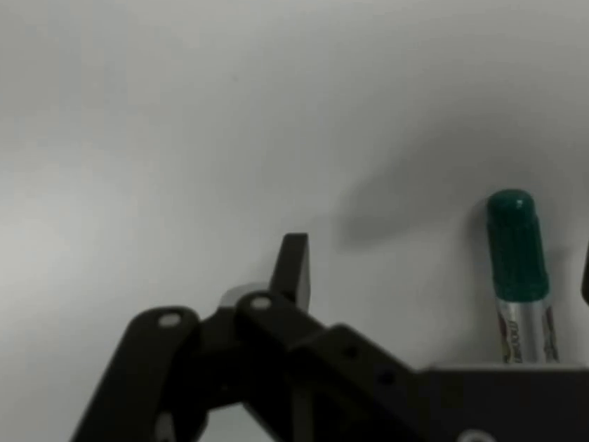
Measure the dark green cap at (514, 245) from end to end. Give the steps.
True size ≈ 3.6 cm
Opposite edges: (506, 189), (524, 302)
Apparent size = √((524 - 506)² + (302 - 189)²) = 114 px
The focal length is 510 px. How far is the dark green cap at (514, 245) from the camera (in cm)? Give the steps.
Depth = focal length · true size / apparent size = 510 · 3.6 / 114 = 16.1 cm
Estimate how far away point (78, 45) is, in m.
0.164
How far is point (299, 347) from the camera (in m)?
0.093
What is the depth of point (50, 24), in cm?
16.3
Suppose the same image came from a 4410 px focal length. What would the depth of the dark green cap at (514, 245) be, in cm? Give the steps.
Depth = focal length · true size / apparent size = 4410 · 3.6 / 114 = 139.3 cm
